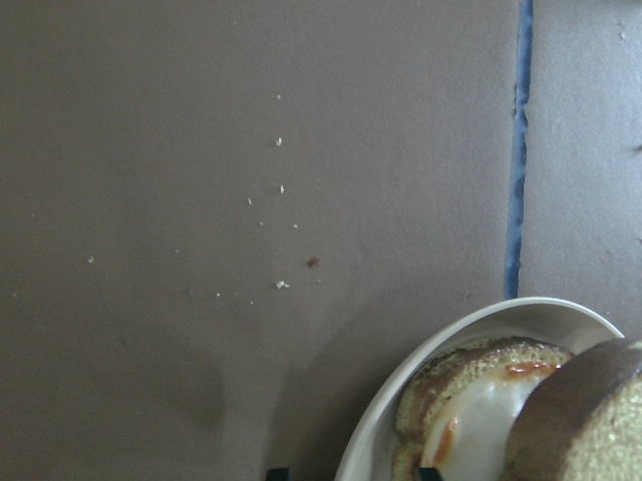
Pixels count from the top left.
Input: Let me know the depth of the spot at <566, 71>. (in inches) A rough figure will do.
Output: ~10 in
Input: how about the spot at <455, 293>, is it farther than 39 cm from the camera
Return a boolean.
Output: False
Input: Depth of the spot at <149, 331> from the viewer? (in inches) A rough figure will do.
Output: ~6 in
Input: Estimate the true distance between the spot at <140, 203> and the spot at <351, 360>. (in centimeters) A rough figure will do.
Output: ~10 cm
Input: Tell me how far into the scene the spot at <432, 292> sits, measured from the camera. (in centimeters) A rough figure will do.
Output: ~21 cm
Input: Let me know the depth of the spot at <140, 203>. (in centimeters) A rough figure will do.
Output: ~16 cm
